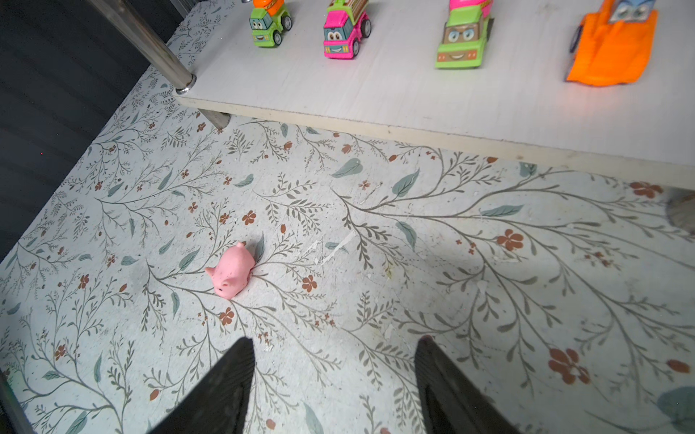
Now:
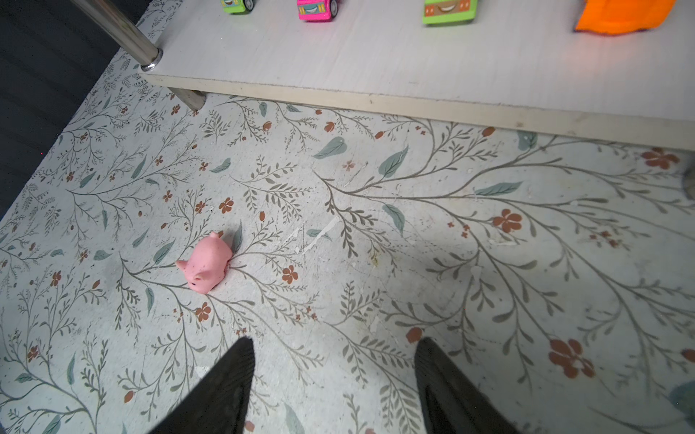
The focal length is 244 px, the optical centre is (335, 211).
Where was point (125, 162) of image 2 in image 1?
[152, 174]
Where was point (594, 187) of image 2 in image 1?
[588, 212]
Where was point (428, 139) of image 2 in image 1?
[438, 163]
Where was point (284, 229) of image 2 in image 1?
[304, 241]
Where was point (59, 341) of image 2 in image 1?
[87, 341]
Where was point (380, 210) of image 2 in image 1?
[394, 227]
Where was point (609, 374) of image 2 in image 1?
[602, 381]
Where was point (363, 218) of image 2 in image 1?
[377, 233]
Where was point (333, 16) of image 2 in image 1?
[355, 55]
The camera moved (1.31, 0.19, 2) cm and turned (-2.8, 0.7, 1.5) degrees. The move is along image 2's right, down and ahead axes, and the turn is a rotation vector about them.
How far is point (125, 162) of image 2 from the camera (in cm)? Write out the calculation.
Same point in image 1: (152, 174)
Lens distortion: small
With the camera's turn undone = (152, 174) rotated by (2.8, -0.7, -1.5) degrees = (145, 166)
Disparity in x = 145 - 125 = 20 px
Pixels from centre = 145 - 335 = -190 px
Depth = (focal length × move right - pixels from centre × move ahead) / disparity = (244 × 1.31 - (-190) × 2) / 20 = (319.64 - (-380)) / 20 = 699.64 / 20 = 35.0 cm
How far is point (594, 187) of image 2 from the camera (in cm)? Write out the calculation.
Same point in image 1: (588, 212)
Lens distortion: small
With the camera's turn undone = (588, 212) rotated by (2.8, -0.7, -1.5) degrees = (582, 194)
Disparity in x = 582 - 594 = -12 px
Pixels from centre = 582 - 335 = 247 px
Depth = (focal length × move right - pixels from centre × move ahead) / disparity = (244 × 1.31 - 247 × 2) / (-12) = (319.64 - 494) / (-12) = -174.36 / (-12) = 14.5 cm
